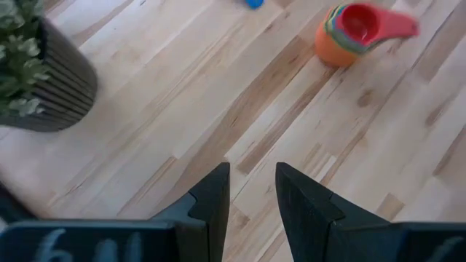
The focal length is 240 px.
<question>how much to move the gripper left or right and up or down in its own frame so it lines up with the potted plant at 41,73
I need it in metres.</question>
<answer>You'd move 0.172 metres left and 0.035 metres up.</answer>
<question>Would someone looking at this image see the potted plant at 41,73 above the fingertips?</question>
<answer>Yes.</answer>
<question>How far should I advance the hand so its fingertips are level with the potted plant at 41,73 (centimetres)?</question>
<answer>The potted plant at 41,73: 10.2 centimetres.</answer>
